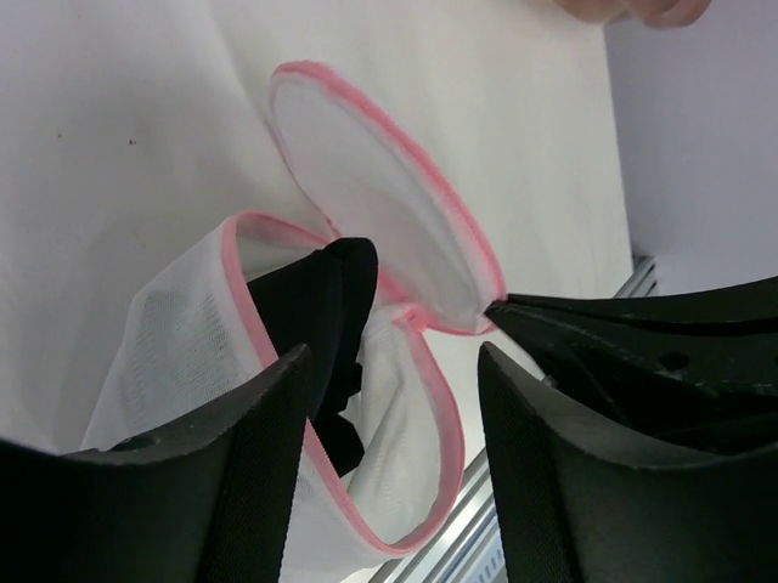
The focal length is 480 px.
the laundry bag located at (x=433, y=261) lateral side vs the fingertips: right
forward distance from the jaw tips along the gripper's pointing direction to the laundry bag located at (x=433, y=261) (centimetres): 8
